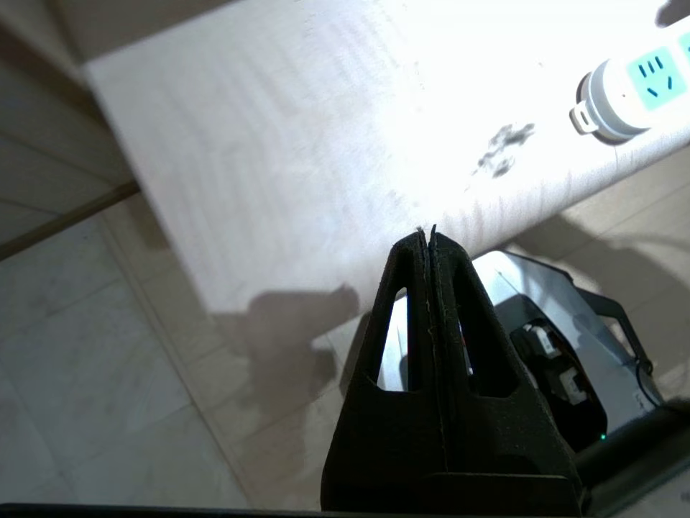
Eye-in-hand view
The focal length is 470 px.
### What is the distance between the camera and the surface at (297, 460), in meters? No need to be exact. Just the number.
1.03

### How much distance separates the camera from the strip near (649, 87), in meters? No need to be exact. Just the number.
0.31

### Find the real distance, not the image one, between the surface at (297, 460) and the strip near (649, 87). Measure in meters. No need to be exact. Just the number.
0.96

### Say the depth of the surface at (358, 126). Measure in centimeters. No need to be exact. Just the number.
32

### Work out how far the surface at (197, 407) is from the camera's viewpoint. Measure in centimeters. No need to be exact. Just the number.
99

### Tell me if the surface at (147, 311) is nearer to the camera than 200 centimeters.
Yes

